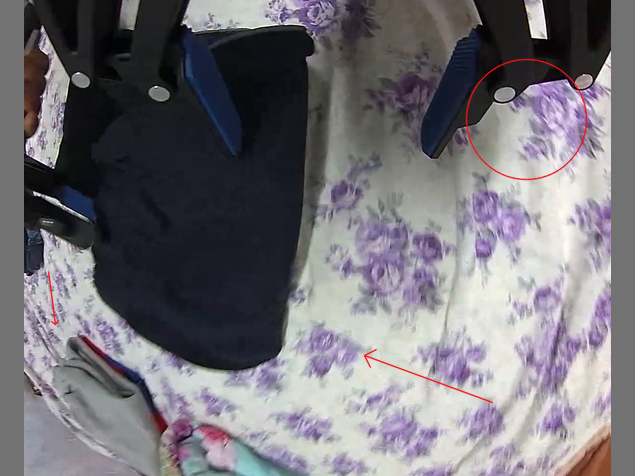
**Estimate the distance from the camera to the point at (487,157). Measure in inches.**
5.6 inches from the camera.

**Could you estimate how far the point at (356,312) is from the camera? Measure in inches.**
Approximately 7.9 inches.

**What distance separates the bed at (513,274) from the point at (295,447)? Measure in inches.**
Best guess: 10.9 inches.

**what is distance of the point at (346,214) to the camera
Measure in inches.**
It's roughly 7.2 inches from the lens.

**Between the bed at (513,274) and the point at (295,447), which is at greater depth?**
Probably the point at (295,447).

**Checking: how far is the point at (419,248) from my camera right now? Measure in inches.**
The camera is 6.8 inches from the point at (419,248).

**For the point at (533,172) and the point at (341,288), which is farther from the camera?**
The point at (341,288).

